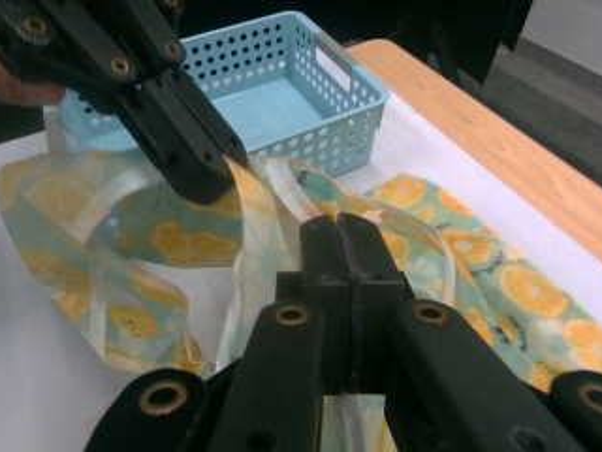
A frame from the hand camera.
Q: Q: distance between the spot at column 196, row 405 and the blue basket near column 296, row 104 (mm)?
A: Looks like 484 mm.
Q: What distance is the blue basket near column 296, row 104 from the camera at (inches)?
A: I'd estimate 19.9 in.
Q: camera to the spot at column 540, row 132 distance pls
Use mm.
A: Looks like 1413 mm.
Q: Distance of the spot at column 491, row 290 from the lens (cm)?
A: 31.8 cm from the camera.
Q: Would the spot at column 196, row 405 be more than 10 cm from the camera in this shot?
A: No
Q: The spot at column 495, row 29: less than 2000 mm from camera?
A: Yes
